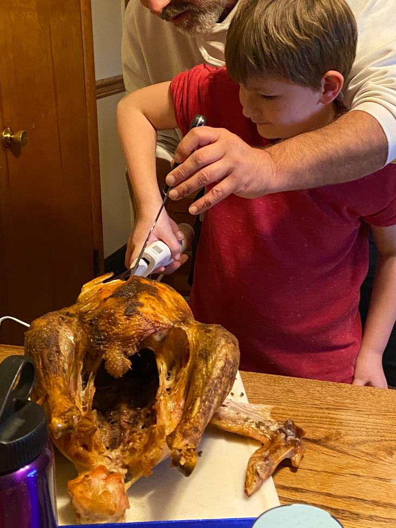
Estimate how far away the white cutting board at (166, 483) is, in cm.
71.5
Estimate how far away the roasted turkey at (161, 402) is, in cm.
77.6
